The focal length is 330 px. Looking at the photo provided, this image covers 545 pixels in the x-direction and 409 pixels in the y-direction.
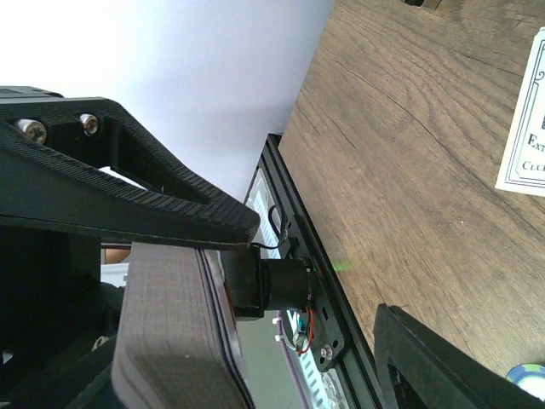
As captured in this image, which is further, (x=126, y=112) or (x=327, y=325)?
(x=327, y=325)

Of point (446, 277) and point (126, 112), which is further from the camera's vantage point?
point (446, 277)

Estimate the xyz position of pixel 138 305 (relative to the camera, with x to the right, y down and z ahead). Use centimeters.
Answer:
(-2.5, 1.9, 6.1)

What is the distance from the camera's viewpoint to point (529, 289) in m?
0.194

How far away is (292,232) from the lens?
47.4 cm

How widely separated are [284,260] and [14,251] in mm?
322

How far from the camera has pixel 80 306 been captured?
135 mm

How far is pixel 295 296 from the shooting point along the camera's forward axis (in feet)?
1.280

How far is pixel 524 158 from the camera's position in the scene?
0.185 meters

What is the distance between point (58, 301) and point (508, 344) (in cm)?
24.6

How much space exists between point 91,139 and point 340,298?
317 mm

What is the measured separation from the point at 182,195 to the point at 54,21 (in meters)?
0.471

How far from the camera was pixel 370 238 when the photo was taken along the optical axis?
329 mm

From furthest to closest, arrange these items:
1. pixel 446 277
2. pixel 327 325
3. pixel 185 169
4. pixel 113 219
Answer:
pixel 327 325 > pixel 446 277 > pixel 185 169 > pixel 113 219

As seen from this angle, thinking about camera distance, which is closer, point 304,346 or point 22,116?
point 22,116

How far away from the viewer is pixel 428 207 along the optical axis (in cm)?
26.7

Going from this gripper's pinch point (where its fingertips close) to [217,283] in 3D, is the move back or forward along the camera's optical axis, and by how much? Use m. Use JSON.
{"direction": "back", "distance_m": 0.020}

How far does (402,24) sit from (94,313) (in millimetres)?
343

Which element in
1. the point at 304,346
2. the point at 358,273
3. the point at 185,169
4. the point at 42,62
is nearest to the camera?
the point at 185,169

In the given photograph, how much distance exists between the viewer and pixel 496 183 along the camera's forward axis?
0.199 metres

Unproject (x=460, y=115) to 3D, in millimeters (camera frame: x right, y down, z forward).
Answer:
(142, -67, 247)

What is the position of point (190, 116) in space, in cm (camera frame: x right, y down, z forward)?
(-13.6, -14.8, 55.8)

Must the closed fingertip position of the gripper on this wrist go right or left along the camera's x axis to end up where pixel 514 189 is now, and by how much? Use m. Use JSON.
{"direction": "right", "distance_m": 0.139}

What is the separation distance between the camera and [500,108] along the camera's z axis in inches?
8.65

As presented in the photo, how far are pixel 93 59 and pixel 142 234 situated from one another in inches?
19.27

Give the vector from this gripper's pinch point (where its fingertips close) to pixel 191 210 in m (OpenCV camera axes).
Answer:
(-0.022, -0.033, -0.009)

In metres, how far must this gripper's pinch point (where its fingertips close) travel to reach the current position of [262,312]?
0.285
